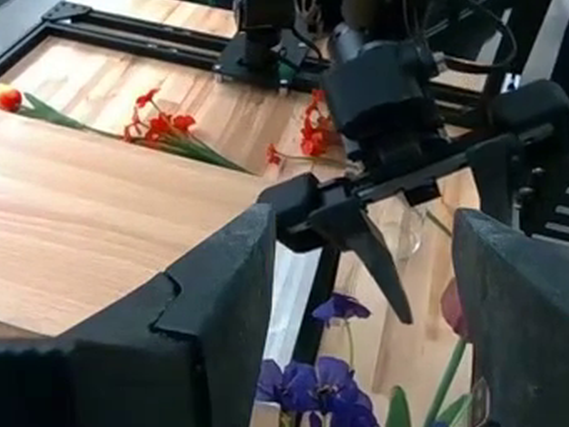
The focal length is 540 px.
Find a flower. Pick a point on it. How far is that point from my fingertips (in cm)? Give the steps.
Where the fingertips would meet: at (372, 235), depth ≈ 11.0 cm
Flower: at (342, 306), depth ≈ 30.9 cm
Ahead = object depth - fingertip depth = 30.9 - 11.0 = 19.9 cm
Right of the fingertips ≈ 0.2 cm
Down from the fingertips ≈ 7.6 cm
Distance = sqrt(ahead^2 + right^2 + down^2) = sqrt(19.9^2 + 0.2^2 + 7.6^2) = 21.3 cm
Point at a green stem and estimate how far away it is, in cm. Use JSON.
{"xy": [454, 362], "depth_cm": 53.2}
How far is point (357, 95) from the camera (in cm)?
28.7
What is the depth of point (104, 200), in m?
0.47
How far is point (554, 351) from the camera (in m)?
0.07
